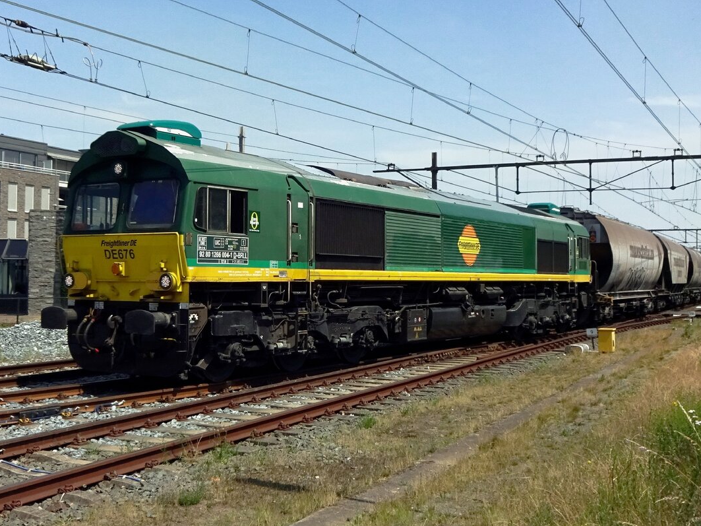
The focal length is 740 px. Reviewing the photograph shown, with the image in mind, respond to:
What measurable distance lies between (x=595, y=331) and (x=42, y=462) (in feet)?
51.1

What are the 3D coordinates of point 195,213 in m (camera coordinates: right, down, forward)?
(-2.34, -0.75, 11.13)

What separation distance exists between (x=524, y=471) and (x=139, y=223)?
280 inches

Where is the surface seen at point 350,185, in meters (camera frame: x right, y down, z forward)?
(0.00, -1.52, 14.52)

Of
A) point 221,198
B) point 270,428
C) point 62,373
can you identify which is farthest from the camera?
point 62,373

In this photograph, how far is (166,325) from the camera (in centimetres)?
1083

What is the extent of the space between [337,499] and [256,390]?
17.4ft

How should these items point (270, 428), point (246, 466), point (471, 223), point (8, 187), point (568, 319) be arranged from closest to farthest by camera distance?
point (246, 466)
point (270, 428)
point (471, 223)
point (568, 319)
point (8, 187)

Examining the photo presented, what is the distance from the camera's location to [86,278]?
38.9 ft

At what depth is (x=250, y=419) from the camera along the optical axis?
388 inches

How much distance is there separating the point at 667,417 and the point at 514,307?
13.1 m

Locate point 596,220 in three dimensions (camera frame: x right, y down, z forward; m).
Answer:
(9.29, -1.60, 27.85)

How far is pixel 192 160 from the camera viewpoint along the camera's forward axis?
11320mm

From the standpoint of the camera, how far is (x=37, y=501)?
643 cm

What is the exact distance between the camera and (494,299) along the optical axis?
1938cm

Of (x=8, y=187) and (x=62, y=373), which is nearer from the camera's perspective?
(x=62, y=373)

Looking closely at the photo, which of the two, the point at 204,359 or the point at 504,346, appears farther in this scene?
the point at 504,346

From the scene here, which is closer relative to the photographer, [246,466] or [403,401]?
[246,466]

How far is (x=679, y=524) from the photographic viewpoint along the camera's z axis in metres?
4.82

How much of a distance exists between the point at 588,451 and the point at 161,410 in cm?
545

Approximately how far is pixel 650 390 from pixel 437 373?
452 centimetres

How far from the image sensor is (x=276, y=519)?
19.7 ft

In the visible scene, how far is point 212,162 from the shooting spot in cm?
1162
